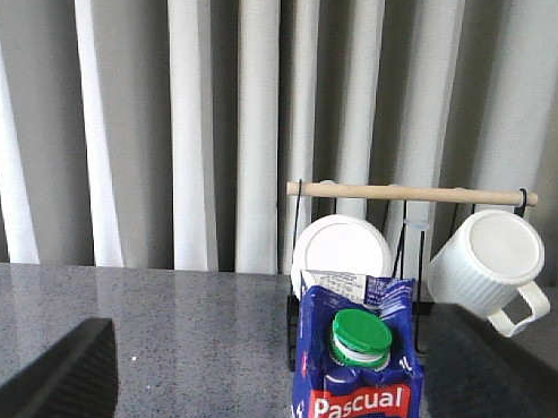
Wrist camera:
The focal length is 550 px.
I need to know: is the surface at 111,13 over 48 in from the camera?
no
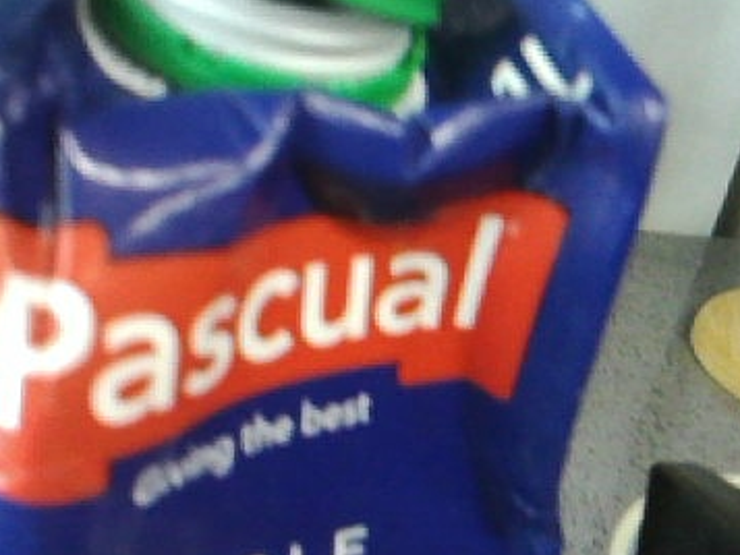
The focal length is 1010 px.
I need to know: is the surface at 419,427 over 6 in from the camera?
no
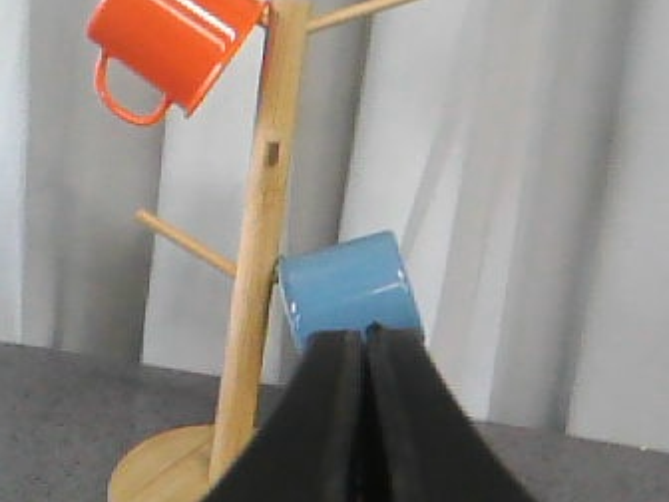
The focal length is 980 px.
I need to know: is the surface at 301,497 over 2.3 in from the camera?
yes
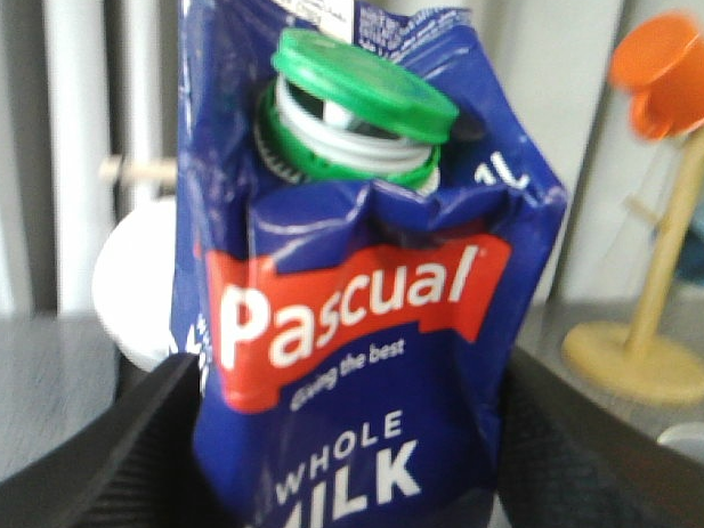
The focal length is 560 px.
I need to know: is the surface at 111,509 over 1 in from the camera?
yes
